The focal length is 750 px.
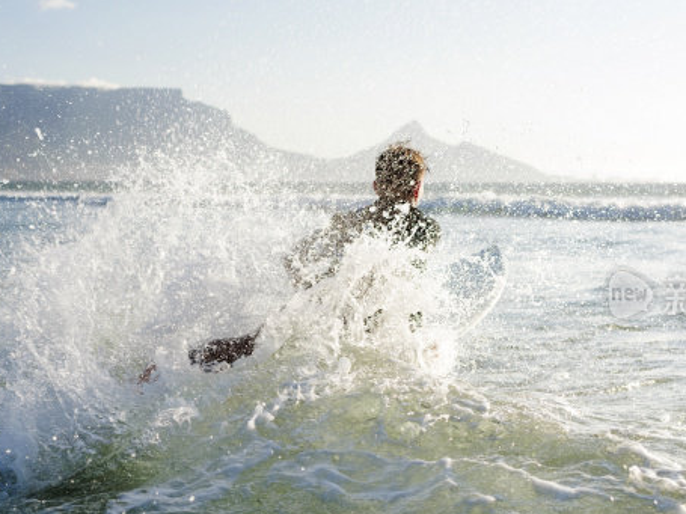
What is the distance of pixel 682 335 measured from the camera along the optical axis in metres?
7.54

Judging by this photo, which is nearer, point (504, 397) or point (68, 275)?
point (504, 397)

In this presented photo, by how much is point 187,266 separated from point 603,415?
3.60 m

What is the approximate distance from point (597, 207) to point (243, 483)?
3060cm

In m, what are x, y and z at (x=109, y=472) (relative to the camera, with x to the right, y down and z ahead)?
(-1.29, 1.19, 4.09)

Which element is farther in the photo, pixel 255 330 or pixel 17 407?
pixel 255 330

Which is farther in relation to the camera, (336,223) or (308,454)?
(336,223)

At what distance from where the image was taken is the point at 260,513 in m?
3.49

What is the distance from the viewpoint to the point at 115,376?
18.2 ft

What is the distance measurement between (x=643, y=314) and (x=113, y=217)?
19.5ft

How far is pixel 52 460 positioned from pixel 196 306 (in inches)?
84.7

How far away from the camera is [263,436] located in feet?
14.9

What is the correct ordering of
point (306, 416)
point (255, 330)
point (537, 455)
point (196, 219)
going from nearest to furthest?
point (537, 455) < point (306, 416) < point (255, 330) < point (196, 219)

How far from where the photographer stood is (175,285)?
636 cm

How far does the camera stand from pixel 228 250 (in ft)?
21.9

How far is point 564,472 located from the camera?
3809 mm

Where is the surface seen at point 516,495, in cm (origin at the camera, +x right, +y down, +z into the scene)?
(83, 115, 355)

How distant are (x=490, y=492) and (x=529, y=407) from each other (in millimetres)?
1472

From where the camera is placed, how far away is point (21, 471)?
13.4ft

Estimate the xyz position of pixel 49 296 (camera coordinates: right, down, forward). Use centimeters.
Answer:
(-243, 33, 619)

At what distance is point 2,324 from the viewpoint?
6103 mm

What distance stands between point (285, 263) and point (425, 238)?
122cm

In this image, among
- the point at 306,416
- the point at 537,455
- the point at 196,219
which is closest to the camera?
the point at 537,455
